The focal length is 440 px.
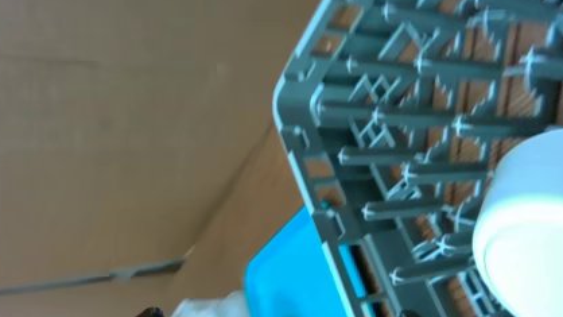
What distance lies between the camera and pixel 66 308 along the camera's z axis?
1172mm

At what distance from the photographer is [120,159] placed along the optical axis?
0.627 meters

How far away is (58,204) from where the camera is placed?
26.78 inches

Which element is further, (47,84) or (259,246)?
(259,246)

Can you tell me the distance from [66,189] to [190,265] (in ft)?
1.435

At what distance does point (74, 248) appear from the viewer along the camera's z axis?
0.856 m

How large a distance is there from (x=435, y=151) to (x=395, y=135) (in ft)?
0.210

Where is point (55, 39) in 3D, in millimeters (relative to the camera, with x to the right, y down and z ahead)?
(-219, -115, 423)

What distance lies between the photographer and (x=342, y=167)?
42.7 cm

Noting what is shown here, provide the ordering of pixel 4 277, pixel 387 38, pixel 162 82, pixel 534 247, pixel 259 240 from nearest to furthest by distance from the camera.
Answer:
pixel 534 247
pixel 387 38
pixel 162 82
pixel 259 240
pixel 4 277

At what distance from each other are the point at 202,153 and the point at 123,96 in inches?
7.20

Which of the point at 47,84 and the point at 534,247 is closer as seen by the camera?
the point at 534,247

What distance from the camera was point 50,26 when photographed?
0.410 metres

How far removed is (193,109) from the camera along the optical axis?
579mm

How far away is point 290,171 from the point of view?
2.019 ft

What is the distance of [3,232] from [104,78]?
0.411 meters

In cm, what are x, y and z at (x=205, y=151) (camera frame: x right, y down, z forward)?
(-11.8, -1.0, 67.6)

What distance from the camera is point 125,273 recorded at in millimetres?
1266

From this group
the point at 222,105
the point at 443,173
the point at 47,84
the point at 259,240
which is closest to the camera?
the point at 443,173

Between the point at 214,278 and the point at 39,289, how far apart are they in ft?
1.984

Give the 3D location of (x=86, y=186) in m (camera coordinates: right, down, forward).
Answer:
(-0.297, 0.043, 0.661)

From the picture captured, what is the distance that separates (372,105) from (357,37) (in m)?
0.065

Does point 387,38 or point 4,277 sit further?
point 4,277
